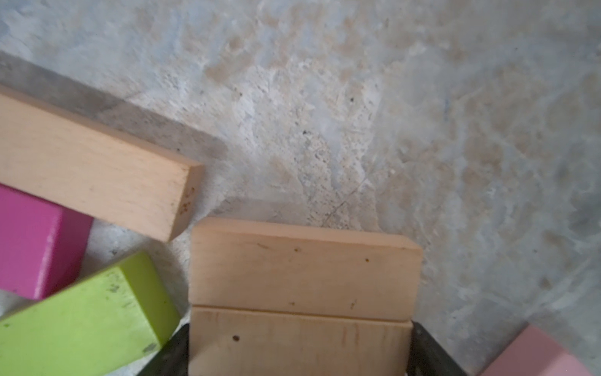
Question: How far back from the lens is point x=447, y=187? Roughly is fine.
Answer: Approximately 10 cm

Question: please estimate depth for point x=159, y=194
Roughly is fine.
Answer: Approximately 8 cm

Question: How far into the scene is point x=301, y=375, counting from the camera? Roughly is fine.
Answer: Approximately 9 cm

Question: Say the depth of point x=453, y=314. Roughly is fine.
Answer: Approximately 10 cm

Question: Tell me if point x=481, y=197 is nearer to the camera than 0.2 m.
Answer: Yes

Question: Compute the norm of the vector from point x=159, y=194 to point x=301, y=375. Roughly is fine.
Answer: Approximately 7 cm

